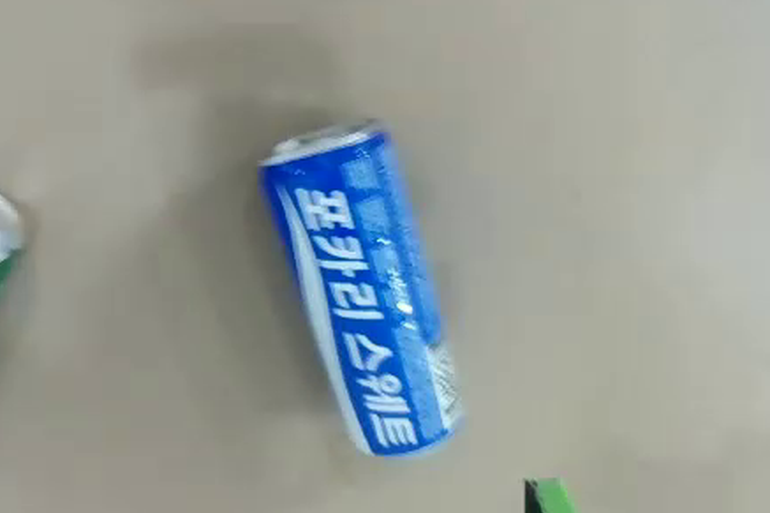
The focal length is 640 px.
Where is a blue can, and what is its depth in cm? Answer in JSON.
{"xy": [333, 184], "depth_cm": 21.8}
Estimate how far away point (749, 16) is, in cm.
28.6
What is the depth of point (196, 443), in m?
0.29
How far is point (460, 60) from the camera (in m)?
0.26
